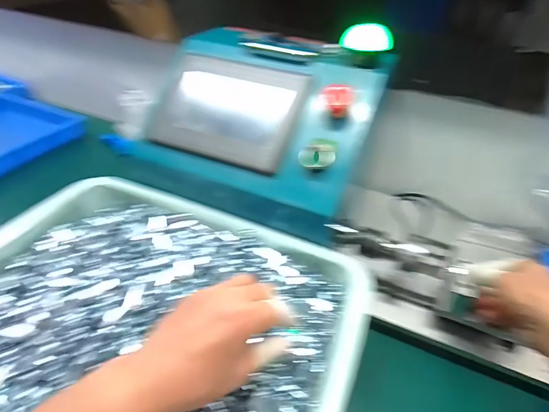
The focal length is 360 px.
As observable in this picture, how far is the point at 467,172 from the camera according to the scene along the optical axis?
2.213 feet

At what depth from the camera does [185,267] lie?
42.5 cm

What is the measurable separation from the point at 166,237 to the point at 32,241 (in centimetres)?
17.0

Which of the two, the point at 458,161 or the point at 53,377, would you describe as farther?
the point at 458,161

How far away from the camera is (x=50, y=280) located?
399mm

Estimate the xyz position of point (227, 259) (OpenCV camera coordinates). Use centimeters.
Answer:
(-5.5, 6.4, 43.0)

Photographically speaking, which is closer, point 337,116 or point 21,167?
point 337,116

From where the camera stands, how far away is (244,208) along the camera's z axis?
1.650 ft

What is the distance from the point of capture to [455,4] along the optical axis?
109.1 cm

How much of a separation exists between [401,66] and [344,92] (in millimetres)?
985

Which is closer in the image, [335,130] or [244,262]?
[244,262]

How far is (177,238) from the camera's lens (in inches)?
18.54

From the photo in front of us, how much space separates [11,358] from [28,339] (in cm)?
2.1

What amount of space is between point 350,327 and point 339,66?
333mm

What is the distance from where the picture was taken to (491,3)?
101.0 cm

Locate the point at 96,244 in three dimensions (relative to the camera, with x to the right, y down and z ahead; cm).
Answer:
(-22.0, 4.8, 44.8)

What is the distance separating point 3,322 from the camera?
1.207 ft

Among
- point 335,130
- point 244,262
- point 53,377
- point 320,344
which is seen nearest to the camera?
point 53,377

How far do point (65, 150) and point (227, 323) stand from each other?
736 millimetres

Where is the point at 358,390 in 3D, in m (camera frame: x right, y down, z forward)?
(0.120, 0.265, 0.521)

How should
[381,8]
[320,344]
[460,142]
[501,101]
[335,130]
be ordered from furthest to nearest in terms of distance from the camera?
1. [381,8]
2. [501,101]
3. [460,142]
4. [335,130]
5. [320,344]

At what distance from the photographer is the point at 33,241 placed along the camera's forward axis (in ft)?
1.523

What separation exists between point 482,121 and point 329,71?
0.335 meters
